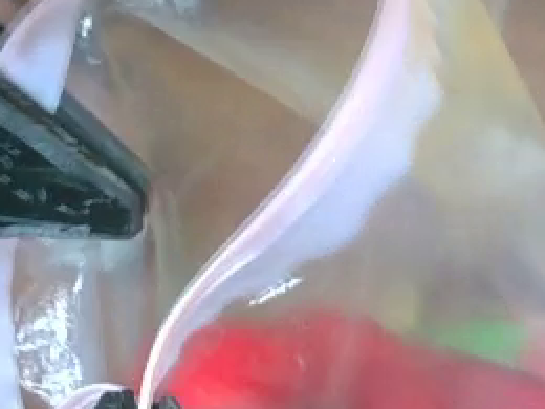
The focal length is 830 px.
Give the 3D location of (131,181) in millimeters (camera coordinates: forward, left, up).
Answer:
(189, 33, 5)

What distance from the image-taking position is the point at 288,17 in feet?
1.60

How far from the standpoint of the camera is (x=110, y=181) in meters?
0.18

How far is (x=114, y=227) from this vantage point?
18.7 centimetres

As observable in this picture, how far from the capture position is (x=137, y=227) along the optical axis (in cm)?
18.9

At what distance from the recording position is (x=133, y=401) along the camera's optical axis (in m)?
0.13

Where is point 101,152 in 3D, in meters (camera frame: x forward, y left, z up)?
(0.185, 0.039, 0.012)

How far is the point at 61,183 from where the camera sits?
17.9 cm

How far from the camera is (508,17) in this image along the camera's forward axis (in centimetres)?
43.3

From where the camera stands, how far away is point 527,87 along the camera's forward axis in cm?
42.1

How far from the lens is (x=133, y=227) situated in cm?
18.8
